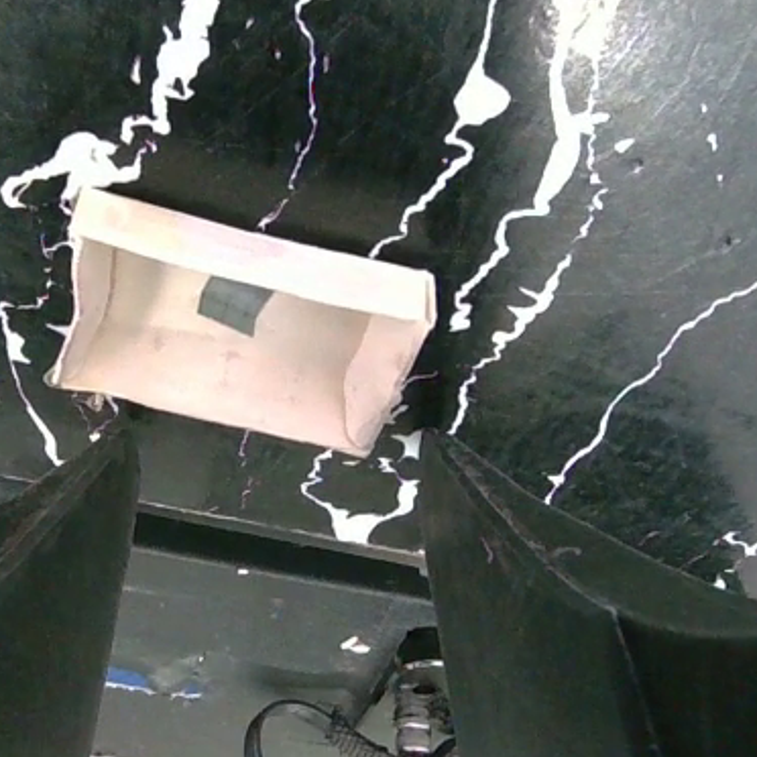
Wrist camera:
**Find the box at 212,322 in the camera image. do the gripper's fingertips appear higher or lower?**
Lower.

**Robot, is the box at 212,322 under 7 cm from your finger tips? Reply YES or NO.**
YES.

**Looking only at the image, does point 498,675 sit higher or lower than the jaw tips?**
Lower.

